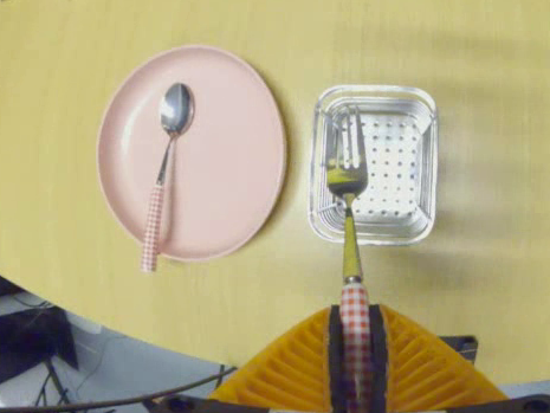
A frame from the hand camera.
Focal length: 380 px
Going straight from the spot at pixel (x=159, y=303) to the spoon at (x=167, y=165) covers 159 millimetres.
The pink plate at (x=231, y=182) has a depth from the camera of 336 millimetres.
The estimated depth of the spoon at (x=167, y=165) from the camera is 355 millimetres.
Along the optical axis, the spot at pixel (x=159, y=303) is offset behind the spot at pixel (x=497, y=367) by 94 millimetres.
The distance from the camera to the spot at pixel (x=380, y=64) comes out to 296 millimetres.
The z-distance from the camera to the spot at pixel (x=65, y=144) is 402 millimetres.
